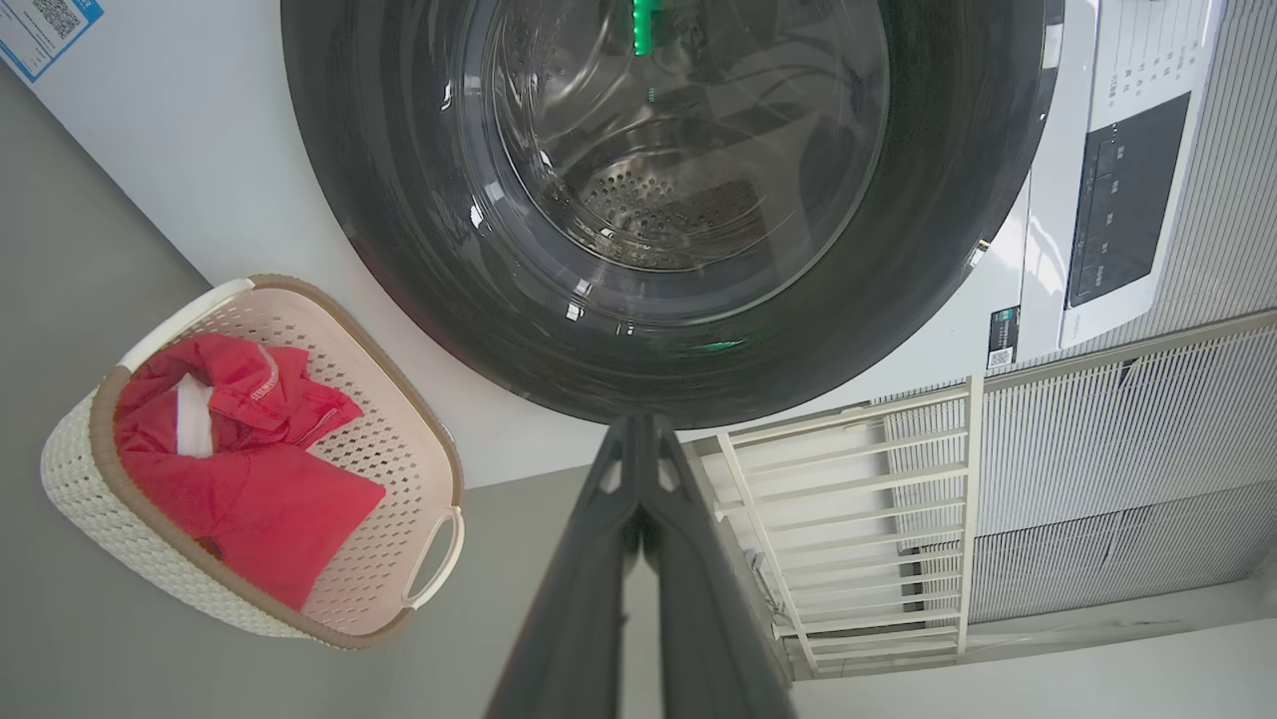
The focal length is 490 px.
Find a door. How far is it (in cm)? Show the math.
Pixel: (958, 250)
Edges: (334, 214), (1005, 214)
Apparent size = 1005 − 334 = 671 px
Real size ≈ 48.0 cm
Depth = focal length × real size / apparent size = 490 × 48.0 / 671 = 35.1 cm
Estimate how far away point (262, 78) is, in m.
0.367
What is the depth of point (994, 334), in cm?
39.7
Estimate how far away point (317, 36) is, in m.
0.316
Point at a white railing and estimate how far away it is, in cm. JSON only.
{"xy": [858, 520], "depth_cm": 180.4}
